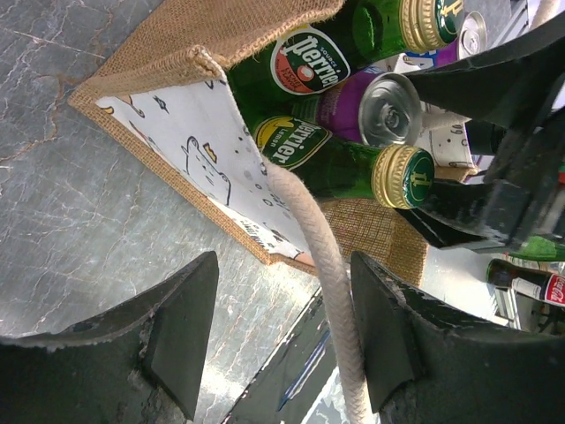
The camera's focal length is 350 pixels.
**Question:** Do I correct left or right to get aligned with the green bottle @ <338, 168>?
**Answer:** right

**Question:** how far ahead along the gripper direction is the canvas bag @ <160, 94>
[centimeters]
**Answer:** roughly 5.3 centimeters

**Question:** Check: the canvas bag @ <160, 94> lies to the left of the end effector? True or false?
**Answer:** true

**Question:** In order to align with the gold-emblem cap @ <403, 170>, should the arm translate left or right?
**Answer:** right

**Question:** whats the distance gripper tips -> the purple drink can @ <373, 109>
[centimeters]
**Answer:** roughly 10.7 centimeters

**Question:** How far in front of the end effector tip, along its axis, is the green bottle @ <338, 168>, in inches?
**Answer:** roughly 1.5 inches

